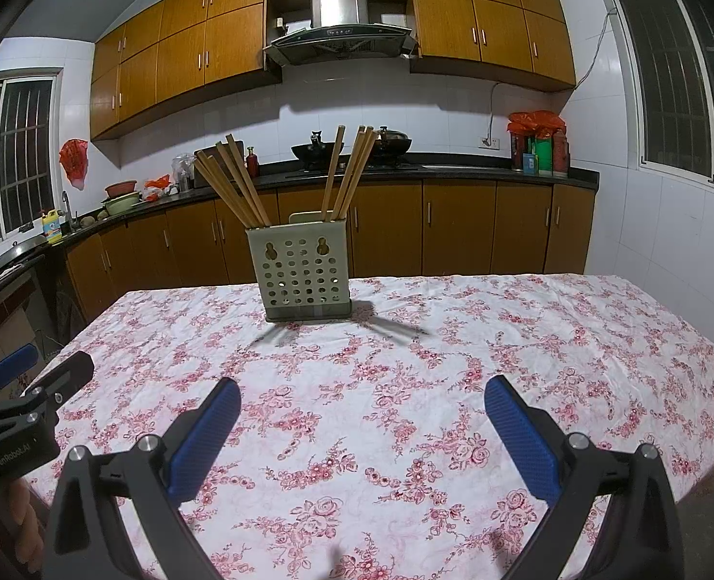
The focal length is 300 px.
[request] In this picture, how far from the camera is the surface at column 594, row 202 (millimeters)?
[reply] 1361 millimeters
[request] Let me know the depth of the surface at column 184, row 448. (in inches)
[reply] 2.6 inches
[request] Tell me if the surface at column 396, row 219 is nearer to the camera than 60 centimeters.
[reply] no
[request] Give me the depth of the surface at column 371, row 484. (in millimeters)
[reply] 192 millimeters
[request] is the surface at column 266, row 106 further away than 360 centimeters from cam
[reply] no
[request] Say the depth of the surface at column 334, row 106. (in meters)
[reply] 1.725 meters
